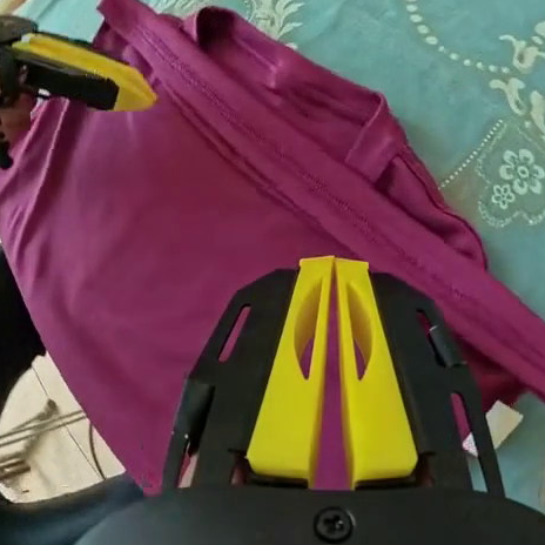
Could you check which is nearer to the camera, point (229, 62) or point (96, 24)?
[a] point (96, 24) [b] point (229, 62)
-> [b]
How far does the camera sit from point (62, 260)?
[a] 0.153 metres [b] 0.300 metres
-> [b]
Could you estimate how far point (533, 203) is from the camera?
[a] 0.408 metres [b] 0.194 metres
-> [b]
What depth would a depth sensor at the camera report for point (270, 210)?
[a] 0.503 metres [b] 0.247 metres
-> [b]
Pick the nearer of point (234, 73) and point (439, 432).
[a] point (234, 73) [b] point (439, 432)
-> [b]
